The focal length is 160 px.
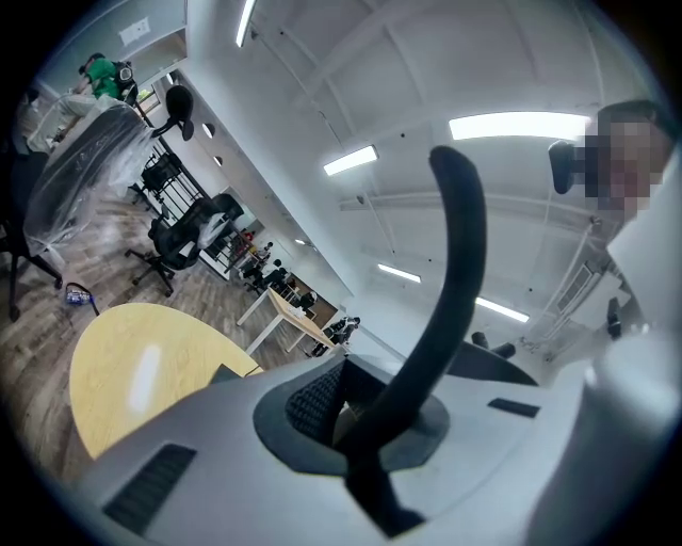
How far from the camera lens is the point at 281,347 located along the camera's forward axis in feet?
9.580

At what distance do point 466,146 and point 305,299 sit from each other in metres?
5.432

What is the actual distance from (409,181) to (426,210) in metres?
0.629

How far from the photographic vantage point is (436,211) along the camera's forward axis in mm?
2601

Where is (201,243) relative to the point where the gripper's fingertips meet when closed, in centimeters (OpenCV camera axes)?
(-135.3, -35.4, 111.4)

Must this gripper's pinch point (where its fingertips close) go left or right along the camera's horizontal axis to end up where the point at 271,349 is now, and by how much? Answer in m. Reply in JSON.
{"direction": "left", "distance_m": 1.243}

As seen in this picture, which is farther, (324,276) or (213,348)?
(324,276)

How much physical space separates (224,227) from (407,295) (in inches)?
197.88

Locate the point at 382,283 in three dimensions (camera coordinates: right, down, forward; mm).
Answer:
(1418, 293, 5811)

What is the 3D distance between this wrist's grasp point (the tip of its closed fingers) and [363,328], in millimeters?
5215

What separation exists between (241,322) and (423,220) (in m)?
3.770

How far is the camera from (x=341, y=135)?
9.070 ft

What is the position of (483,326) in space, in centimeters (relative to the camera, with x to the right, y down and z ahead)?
(341.4, 126.4, 310.2)

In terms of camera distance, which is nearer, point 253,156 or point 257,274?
point 253,156

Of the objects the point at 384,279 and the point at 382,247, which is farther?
the point at 384,279

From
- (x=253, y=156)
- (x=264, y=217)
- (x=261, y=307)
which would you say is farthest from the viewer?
(x=264, y=217)

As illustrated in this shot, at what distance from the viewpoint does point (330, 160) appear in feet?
11.406

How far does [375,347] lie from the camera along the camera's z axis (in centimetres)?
446.6

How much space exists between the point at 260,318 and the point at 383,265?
326.7 cm

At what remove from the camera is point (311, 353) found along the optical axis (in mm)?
3996

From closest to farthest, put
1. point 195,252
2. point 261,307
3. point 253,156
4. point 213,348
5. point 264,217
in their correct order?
1. point 213,348
2. point 195,252
3. point 253,156
4. point 261,307
5. point 264,217

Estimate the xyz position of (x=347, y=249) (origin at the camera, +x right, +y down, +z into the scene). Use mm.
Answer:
(143, -849, 5146)

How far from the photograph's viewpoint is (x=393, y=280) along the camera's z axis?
5406 millimetres

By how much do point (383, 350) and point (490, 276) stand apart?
10.782ft

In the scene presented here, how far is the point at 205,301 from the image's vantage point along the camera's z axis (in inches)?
75.76

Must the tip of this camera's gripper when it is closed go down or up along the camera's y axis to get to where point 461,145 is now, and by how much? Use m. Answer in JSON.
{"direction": "up", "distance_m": 1.847}

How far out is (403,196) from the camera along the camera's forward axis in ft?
9.147
